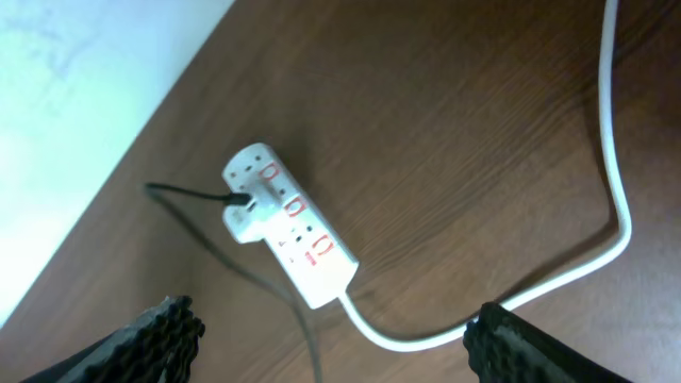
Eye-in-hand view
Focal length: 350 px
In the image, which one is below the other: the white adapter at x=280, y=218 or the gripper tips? the gripper tips
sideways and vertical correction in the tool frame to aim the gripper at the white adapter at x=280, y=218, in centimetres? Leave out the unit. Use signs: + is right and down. [-6.6, 11.9]
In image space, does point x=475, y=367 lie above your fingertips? no
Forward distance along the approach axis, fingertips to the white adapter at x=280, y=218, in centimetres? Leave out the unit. 26.8
